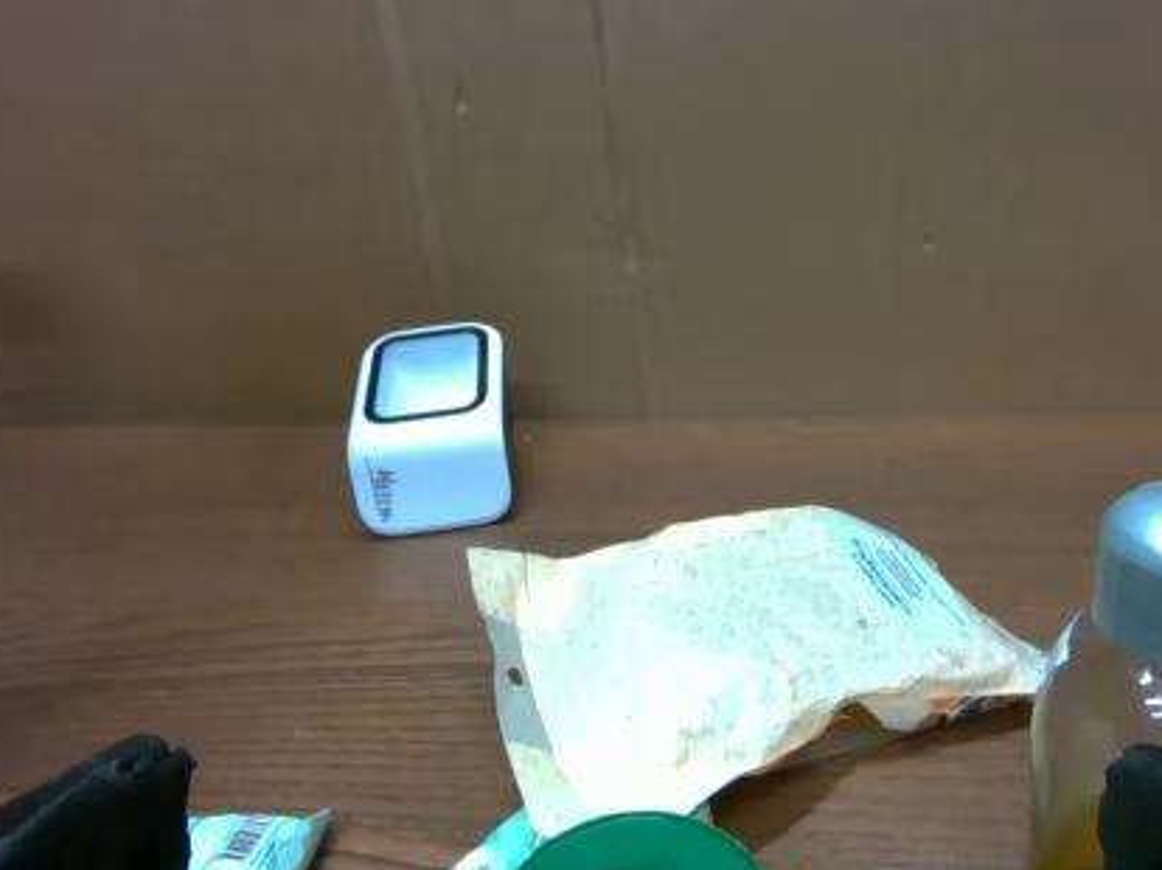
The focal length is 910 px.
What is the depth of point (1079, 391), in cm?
58.1
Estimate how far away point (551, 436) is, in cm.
64.3
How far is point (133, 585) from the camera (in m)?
0.513
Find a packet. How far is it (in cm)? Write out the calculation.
Location: (767, 624)
Opposite edges: (498, 695), (973, 608)
Size in pixels = sqrt((973 - 498)^2 + (695 - 608)^2) = 483 px
True size ≈ 18.9 cm
Depth = focal length * true size / size in pixels = 910 * 18.9 / 483 = 35.6 cm
